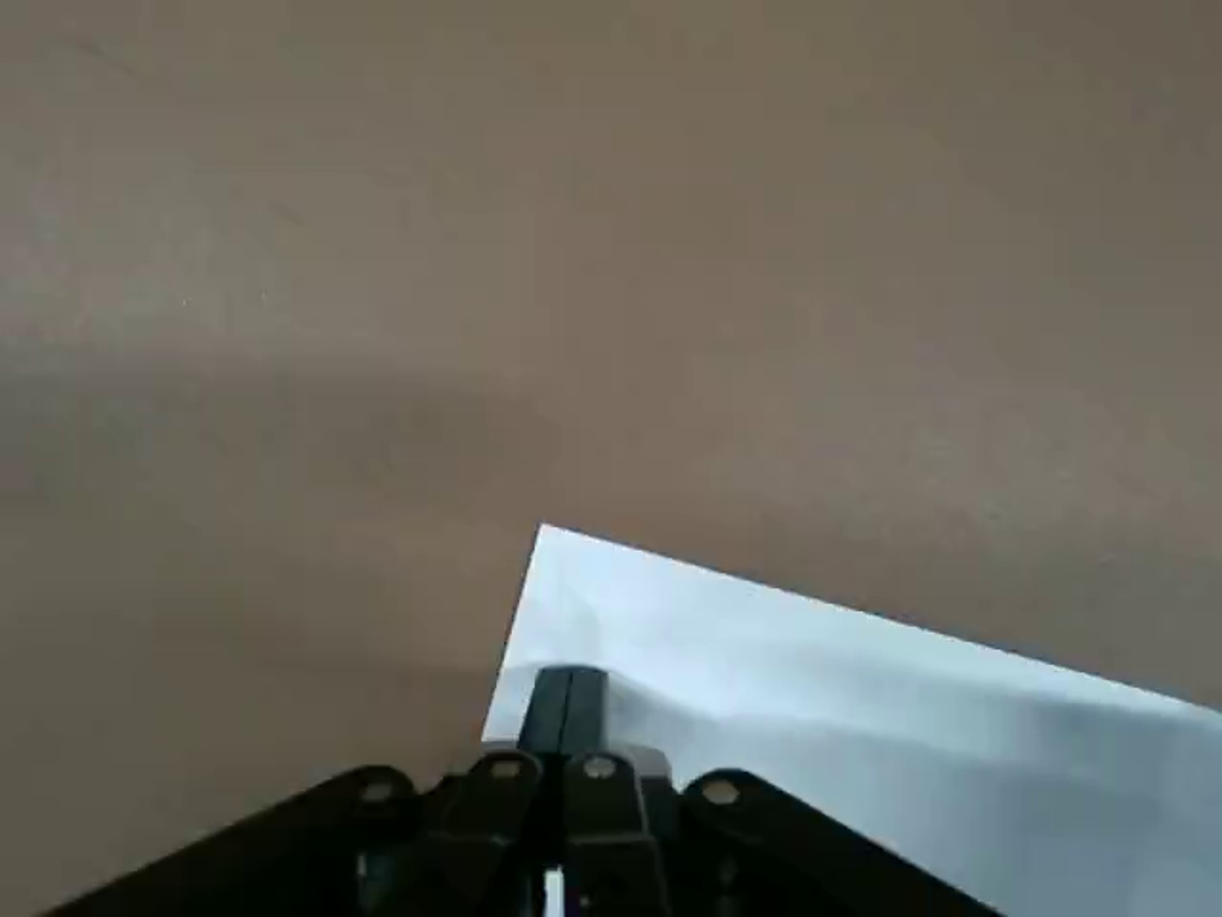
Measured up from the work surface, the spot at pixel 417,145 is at 0.000 m.
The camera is 0.157 m above the work surface.
